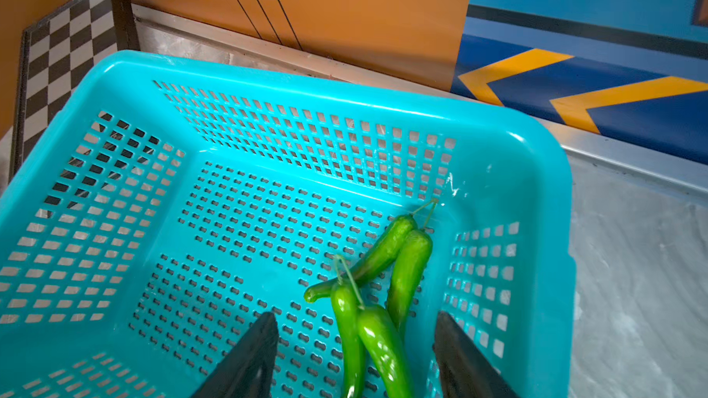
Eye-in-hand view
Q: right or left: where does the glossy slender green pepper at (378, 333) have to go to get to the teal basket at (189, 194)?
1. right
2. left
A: 2
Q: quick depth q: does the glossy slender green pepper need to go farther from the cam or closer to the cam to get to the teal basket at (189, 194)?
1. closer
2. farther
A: 2
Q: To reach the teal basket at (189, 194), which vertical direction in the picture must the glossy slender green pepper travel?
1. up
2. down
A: 1
